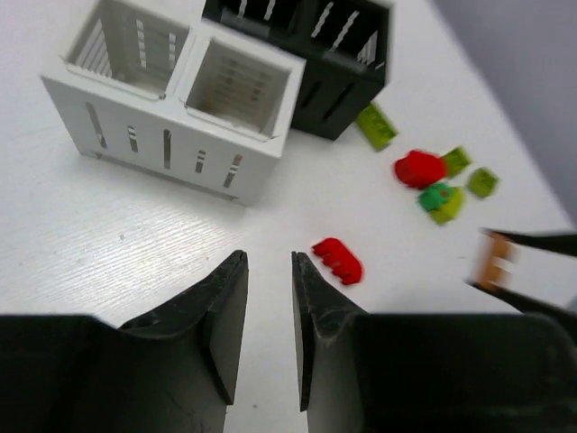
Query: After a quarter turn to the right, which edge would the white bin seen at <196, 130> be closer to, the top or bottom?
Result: top
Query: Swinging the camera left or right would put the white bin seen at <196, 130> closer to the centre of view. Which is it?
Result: left
